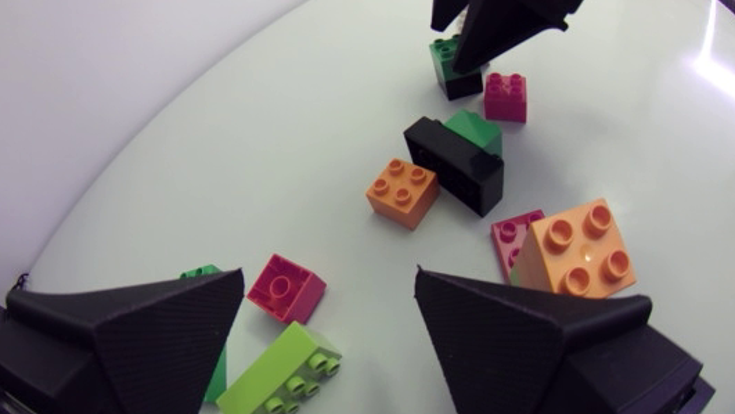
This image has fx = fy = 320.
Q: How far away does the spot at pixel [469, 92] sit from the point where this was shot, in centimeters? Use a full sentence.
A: From the viewpoint of this photo, the spot at pixel [469, 92] is 23.2 centimeters away.
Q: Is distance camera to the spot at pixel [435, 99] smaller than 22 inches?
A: Yes
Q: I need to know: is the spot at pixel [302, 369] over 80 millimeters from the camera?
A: Yes
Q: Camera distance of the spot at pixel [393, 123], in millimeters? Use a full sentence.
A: Relative to the camera, the spot at pixel [393, 123] sits at a depth of 242 millimeters.
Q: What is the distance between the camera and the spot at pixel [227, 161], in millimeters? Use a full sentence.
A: Measured from the camera, the spot at pixel [227, 161] is 290 millimeters away.
